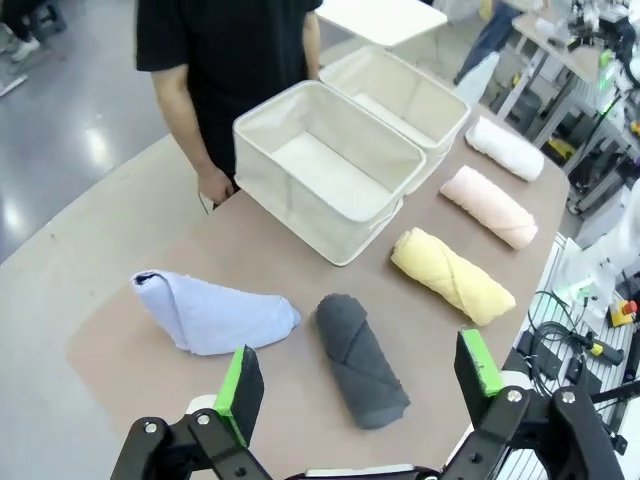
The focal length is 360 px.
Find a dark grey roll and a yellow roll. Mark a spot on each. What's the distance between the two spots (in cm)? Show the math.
Dark grey roll: pixel (376, 399), depth ≈ 46.7 cm
Yellow roll: pixel (421, 254), depth ≈ 59.8 cm
Offset across the image ≈ 21.9 cm
Depth offset = 59.8 - 46.7 = 13.1 cm
Total distance = sqrt(offset across the image^2 + depth offset^2) = sqrt(21.9^2 + 13.1^2) = 25.5 cm
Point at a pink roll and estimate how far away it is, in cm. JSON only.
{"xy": [470, 189], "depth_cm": 70.0}
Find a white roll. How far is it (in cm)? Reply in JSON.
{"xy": [492, 140], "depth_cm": 80.1}
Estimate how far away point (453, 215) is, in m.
0.739
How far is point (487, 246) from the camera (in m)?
0.718
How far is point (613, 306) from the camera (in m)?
0.838
